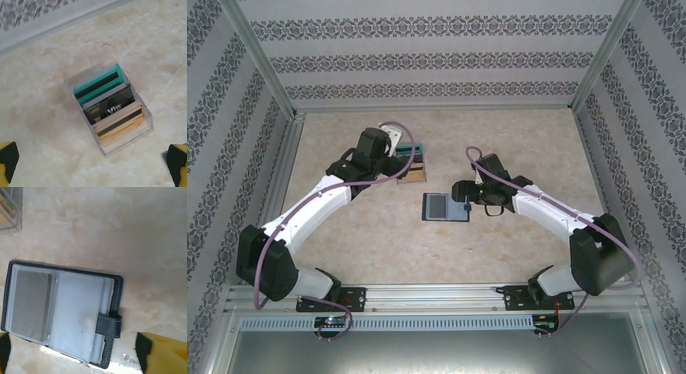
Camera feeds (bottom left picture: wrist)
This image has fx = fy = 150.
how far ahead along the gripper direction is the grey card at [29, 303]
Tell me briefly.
The grey card at [29, 303] is 9.8 cm ahead.

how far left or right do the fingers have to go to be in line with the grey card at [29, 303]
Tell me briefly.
Maybe 5.7 cm left.

